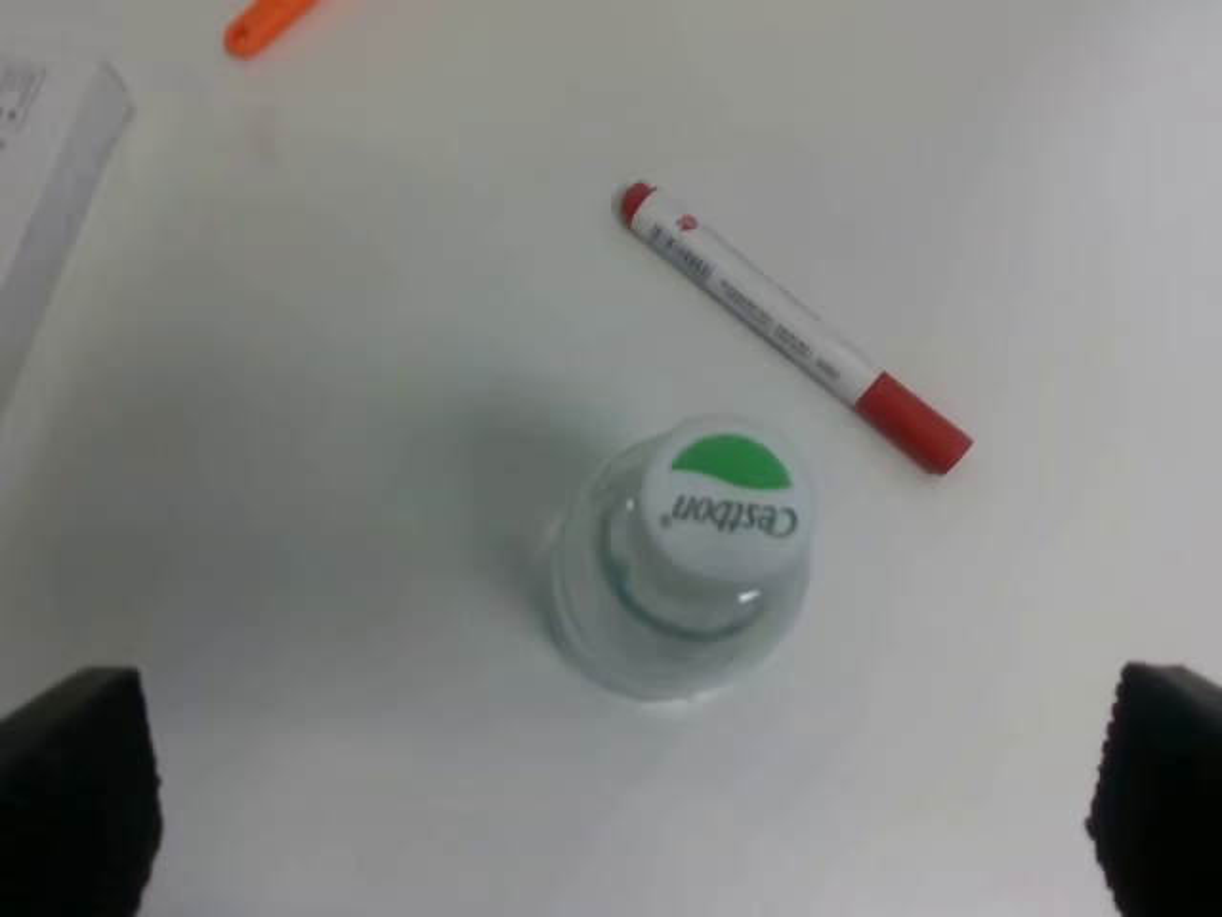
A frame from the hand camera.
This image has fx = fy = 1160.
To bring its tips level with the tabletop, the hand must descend 25.2 cm.
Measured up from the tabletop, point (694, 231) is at 1.6 cm.
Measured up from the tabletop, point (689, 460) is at 17.8 cm.
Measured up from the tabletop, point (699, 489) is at 17.8 cm.
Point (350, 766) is 0.0 cm above the tabletop.
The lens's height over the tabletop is 37.5 cm.
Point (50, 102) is 2.5 cm above the tabletop.
